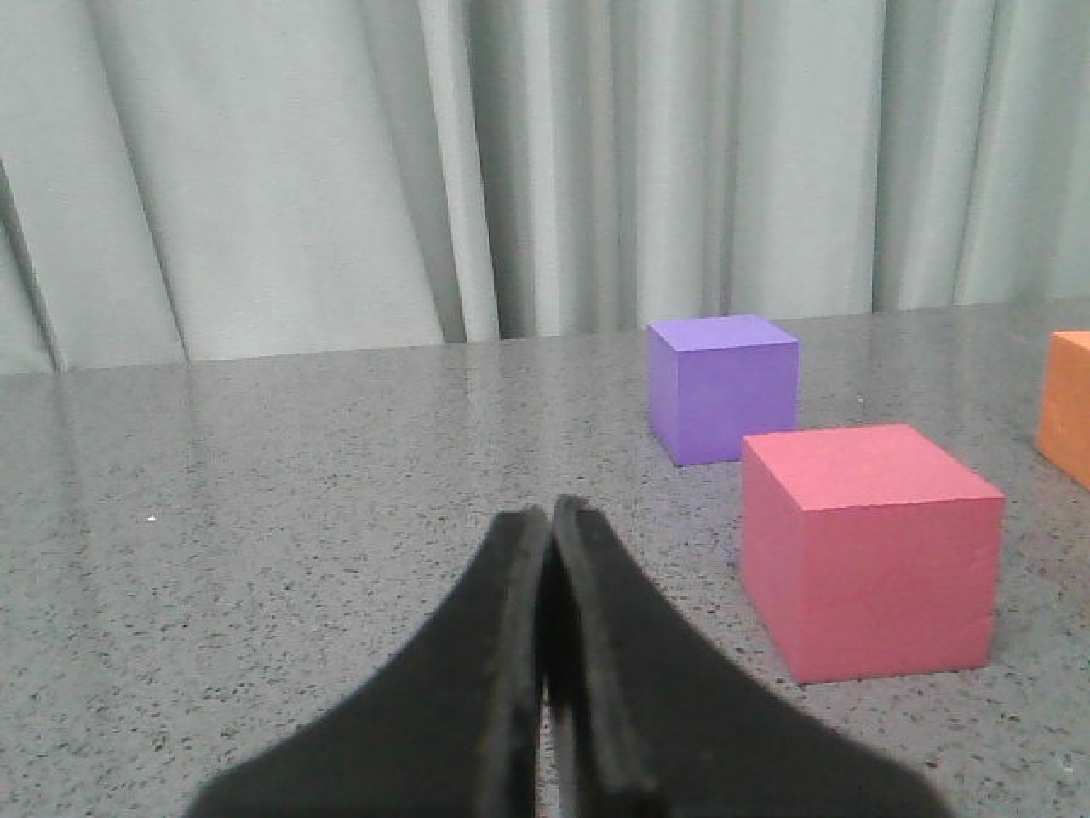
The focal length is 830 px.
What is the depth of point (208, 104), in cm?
59.8
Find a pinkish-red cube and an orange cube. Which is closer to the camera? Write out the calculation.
Pinkish-red cube: at (872, 535), depth ≈ 24.2 cm
Orange cube: at (1065, 404), depth ≈ 38.2 cm
Compare the depths: 24.2 < 38.2
Closer to the camera: pinkish-red cube
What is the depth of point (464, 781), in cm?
5.5
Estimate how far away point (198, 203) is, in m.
0.62
